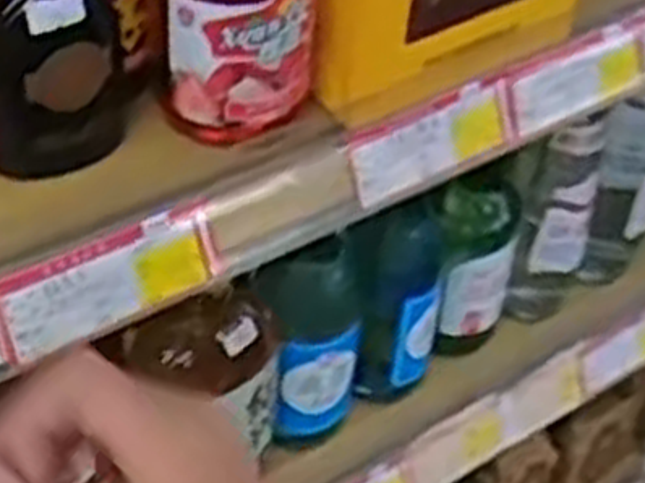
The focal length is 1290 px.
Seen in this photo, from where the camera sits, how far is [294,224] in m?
0.57

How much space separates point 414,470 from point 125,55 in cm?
37.4

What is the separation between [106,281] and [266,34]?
117 millimetres

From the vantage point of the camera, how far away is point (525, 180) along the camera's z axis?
798 millimetres

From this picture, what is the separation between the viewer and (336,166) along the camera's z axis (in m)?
0.57

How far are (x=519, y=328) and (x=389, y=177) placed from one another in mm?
345

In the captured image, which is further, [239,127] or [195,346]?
[195,346]

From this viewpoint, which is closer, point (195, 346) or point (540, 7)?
point (540, 7)

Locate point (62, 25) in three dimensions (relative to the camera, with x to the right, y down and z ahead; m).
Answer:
(-0.096, -0.080, 0.484)

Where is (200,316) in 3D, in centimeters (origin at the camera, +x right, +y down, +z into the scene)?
(-6.4, 3.9, 67.8)

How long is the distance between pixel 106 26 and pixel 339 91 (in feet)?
0.35

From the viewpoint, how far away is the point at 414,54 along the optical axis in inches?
21.86

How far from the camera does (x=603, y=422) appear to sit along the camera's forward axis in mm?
1082

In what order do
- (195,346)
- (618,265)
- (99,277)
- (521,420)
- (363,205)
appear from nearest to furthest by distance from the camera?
(99,277), (363,205), (195,346), (521,420), (618,265)

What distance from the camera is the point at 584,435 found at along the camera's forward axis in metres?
1.07

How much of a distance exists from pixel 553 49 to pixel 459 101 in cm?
6.4

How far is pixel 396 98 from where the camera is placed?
1.868 ft

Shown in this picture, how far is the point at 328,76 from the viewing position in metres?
0.56

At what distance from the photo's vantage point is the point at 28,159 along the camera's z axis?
53.1 centimetres

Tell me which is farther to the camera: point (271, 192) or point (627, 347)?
point (627, 347)

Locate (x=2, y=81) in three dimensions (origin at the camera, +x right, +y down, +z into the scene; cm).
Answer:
(-12.5, -6.3, 51.2)

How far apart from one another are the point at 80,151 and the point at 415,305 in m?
0.30

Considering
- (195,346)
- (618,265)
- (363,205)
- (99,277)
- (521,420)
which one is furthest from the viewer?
(618,265)
